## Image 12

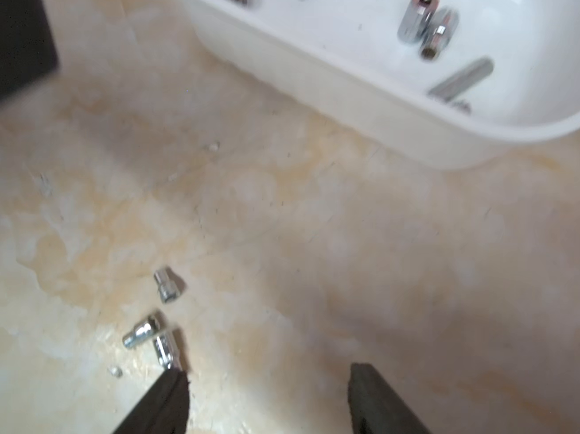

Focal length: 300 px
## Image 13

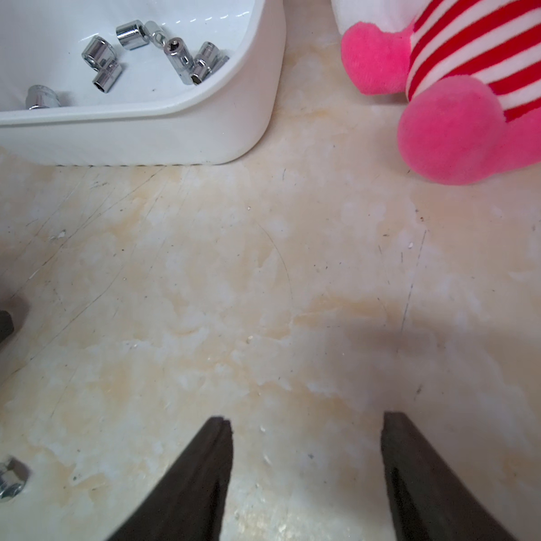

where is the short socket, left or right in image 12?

right

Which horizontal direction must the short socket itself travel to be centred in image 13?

right

